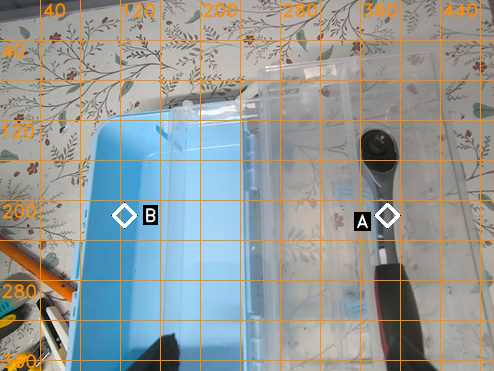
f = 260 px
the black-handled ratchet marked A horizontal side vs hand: right
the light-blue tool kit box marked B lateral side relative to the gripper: left
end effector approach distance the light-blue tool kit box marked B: 0.191 m
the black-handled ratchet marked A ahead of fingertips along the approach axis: 0.081 m
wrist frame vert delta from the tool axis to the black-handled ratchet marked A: up 0.006 m
